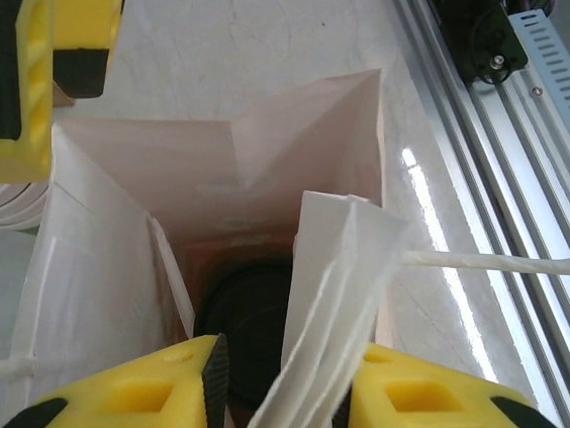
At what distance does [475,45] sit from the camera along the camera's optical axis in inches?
16.69

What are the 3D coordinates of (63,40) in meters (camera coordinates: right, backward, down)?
(-0.085, -0.148, -0.066)

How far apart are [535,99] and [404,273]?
0.235m

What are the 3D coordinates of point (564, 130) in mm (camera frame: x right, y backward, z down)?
(283, -404, -85)

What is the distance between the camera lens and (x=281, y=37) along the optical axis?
0.452m

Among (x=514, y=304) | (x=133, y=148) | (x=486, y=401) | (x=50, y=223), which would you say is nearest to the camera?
(x=486, y=401)

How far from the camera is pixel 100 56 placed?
0.503ft

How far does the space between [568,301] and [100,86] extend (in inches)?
15.85

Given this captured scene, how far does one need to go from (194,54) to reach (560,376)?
477mm

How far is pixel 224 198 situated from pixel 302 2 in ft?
1.177

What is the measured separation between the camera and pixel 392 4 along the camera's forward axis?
46.0 cm

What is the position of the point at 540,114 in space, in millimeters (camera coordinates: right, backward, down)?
(262, -409, -102)

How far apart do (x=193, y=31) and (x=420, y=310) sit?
39.1 cm

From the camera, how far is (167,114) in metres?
0.428

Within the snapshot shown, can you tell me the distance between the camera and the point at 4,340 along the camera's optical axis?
0.365 m

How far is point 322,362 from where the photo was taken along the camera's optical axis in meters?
0.069

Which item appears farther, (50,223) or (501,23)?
(501,23)

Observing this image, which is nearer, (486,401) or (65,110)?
(486,401)

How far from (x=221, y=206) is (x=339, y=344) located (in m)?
0.155

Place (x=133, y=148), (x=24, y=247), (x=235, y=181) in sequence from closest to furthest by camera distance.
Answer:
(x=133, y=148)
(x=235, y=181)
(x=24, y=247)

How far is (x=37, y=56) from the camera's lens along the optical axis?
0.085 metres

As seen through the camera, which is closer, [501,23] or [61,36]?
[61,36]

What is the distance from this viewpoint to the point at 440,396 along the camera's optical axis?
6.9 centimetres
